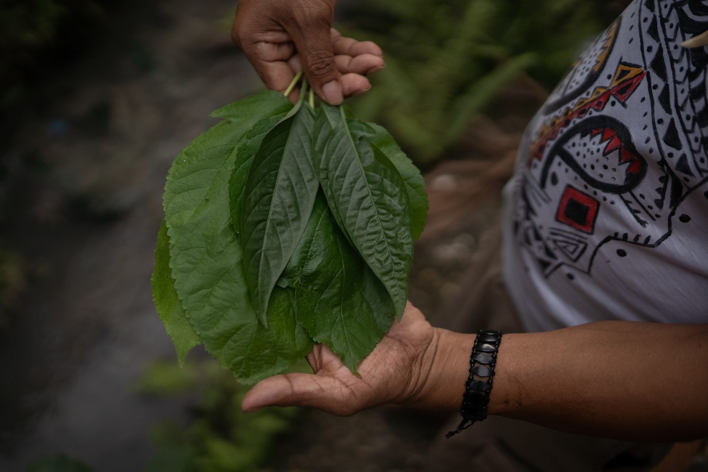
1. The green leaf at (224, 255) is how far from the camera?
about 40.9 centimeters
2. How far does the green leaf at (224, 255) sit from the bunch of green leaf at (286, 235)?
about 4.6 centimeters
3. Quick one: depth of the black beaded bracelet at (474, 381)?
about 41.0 centimeters
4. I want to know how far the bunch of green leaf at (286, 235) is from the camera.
about 40.4 centimeters
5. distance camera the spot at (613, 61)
about 40.6 centimeters
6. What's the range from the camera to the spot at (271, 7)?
about 45.8 centimeters
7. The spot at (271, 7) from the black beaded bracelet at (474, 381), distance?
about 31.4 centimeters
